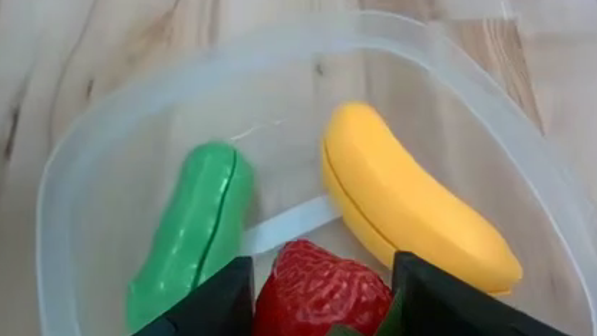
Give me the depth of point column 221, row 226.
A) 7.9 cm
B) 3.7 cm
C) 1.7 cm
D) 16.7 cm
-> D
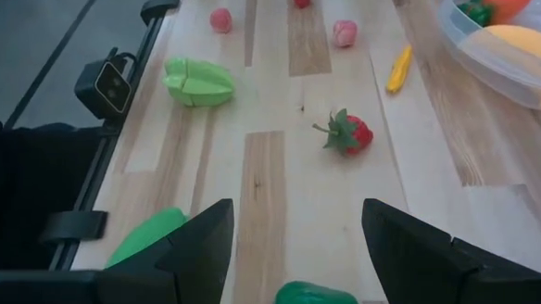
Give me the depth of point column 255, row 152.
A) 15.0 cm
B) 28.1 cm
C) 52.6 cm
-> B
